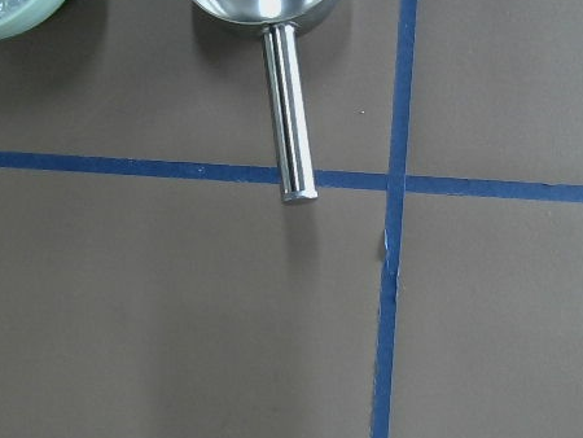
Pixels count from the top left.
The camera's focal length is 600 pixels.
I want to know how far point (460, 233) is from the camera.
0.351 m

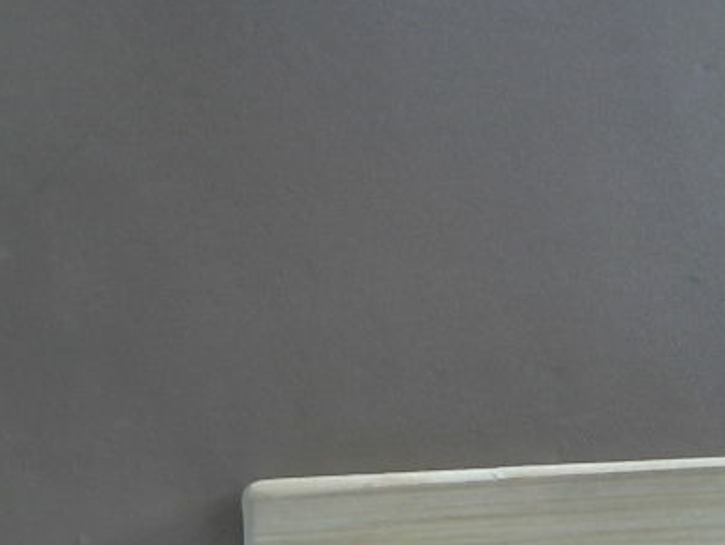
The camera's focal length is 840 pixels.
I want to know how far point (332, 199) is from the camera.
0.248 m

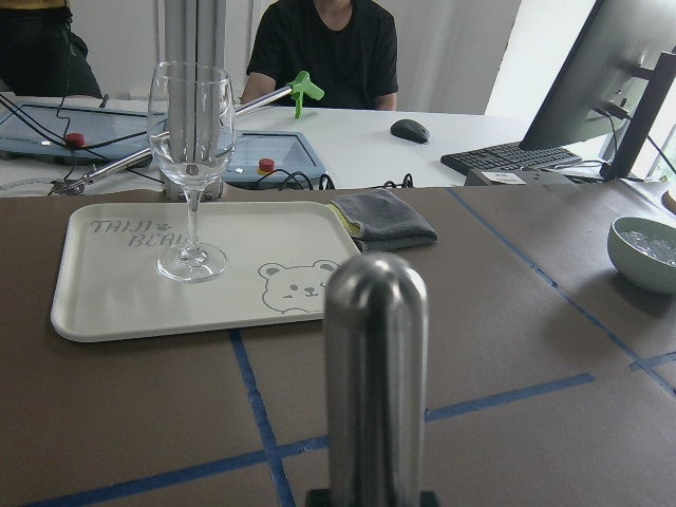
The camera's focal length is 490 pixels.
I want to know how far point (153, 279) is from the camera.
0.545 m

